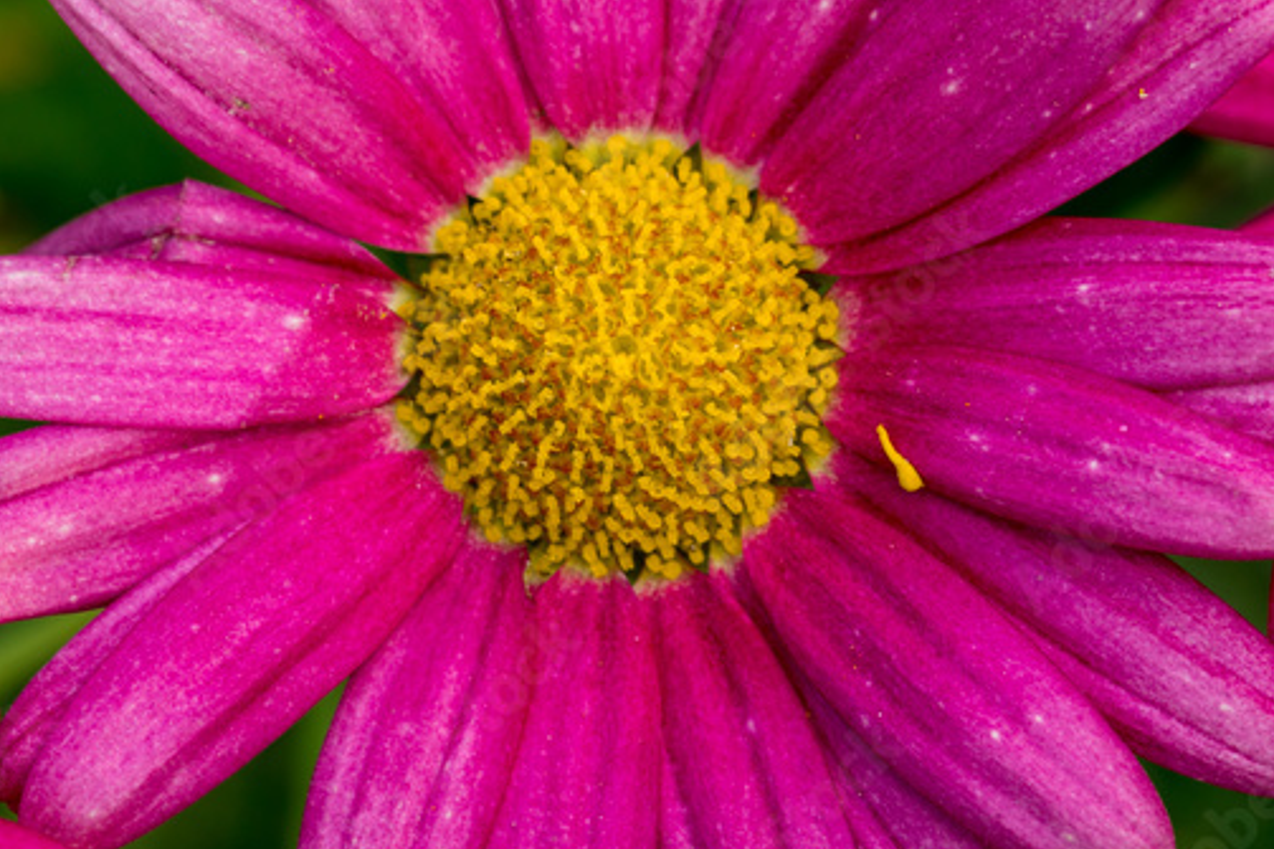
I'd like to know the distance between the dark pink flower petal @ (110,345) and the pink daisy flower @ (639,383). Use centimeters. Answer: 2.0 centimeters
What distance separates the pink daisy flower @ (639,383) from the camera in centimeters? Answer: 13.1 centimeters
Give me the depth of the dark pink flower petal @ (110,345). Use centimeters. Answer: 12.6 centimeters
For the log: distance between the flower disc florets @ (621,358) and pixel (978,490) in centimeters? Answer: 1.4 centimeters
